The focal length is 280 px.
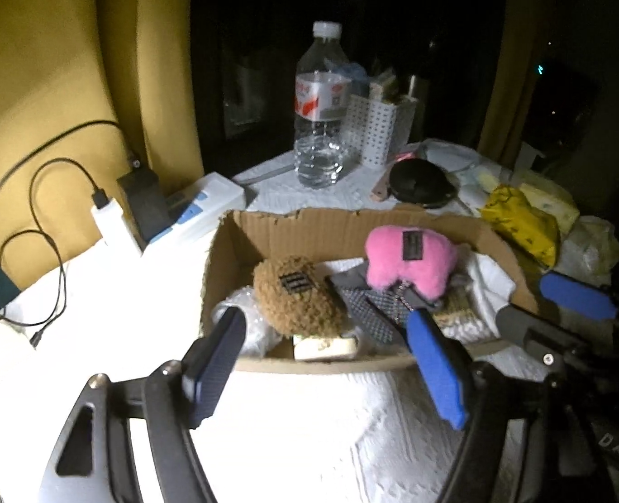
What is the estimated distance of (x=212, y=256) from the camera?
0.202 metres

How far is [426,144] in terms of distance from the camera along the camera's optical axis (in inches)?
17.99

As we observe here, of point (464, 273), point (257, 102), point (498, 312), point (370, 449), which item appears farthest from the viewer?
point (257, 102)

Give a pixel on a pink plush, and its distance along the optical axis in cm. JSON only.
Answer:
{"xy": [410, 257], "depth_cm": 19.8}

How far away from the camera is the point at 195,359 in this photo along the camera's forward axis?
0.081 m

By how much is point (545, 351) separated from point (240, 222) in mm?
234

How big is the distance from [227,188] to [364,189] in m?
0.190

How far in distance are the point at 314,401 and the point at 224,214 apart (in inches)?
6.62

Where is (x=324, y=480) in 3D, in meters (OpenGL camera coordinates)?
(0.008, -0.163, -0.148)

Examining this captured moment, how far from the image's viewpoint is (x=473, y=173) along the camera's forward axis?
1.281 feet

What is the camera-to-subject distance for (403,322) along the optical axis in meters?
0.202

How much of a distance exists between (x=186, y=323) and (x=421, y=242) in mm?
211

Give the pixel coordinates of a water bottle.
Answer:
(322, 117)

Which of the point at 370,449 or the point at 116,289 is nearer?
the point at 370,449

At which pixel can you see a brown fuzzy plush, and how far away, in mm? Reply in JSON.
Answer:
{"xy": [297, 300], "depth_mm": 179}

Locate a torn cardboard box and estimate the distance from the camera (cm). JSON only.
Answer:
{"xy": [349, 225], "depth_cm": 24.7}

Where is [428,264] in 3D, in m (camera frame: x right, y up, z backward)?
(0.089, -0.010, -0.195)

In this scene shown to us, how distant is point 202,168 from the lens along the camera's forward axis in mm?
341

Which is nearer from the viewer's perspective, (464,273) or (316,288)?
(316,288)

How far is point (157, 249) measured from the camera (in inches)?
10.23

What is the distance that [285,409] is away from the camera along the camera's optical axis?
187 mm
